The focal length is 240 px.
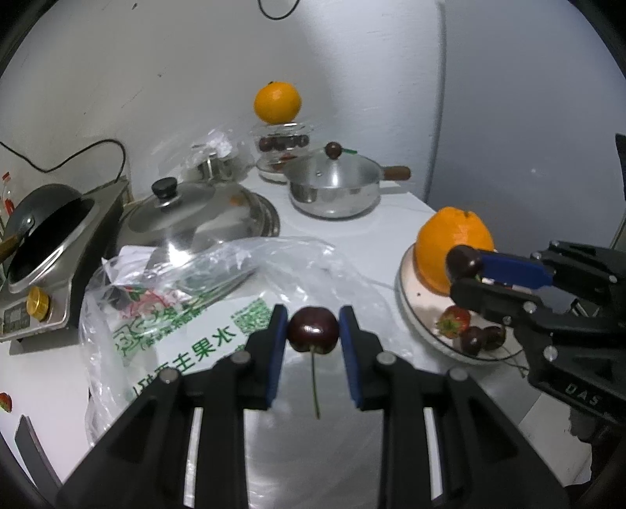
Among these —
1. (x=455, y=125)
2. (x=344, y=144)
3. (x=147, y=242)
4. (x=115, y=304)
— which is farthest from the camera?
(x=344, y=144)

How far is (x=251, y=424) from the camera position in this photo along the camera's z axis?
159 millimetres

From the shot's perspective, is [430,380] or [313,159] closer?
[430,380]

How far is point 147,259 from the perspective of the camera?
0.212 m

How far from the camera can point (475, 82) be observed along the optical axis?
318 mm

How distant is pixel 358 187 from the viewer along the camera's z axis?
0.337 m

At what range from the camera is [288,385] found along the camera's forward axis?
0.189m

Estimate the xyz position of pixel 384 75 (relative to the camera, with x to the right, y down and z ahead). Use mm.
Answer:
(213, -519, 537)

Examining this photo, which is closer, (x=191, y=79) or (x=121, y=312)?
(x=121, y=312)

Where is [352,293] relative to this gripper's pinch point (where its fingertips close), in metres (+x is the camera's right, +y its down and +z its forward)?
(0.036, -0.001, 0.074)

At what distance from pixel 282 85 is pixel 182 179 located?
306 mm

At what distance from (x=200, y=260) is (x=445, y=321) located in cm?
24.8

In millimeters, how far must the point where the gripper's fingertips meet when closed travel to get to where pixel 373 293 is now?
92

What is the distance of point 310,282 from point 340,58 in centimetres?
60.6

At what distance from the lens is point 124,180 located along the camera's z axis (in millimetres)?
428

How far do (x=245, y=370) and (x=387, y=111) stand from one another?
2.516 ft

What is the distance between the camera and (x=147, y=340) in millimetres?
211

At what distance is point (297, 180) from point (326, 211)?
6.6 cm

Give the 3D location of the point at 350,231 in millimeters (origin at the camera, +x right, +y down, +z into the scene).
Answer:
(59, -33, 360)

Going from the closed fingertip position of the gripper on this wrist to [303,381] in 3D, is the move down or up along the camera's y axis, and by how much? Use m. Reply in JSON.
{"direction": "down", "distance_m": 0.079}

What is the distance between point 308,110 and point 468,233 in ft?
1.728

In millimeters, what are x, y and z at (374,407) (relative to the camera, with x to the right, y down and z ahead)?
(21, 52, 67)

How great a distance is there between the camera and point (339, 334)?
0.117m

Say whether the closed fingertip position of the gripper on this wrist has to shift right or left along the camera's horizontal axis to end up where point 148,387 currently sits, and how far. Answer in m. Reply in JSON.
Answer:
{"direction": "left", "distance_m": 0.053}

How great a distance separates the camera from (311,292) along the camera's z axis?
22.1 centimetres

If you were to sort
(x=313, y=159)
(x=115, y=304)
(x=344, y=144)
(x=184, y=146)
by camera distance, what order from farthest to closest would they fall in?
(x=344, y=144)
(x=184, y=146)
(x=313, y=159)
(x=115, y=304)

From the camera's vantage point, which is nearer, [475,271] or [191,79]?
[475,271]
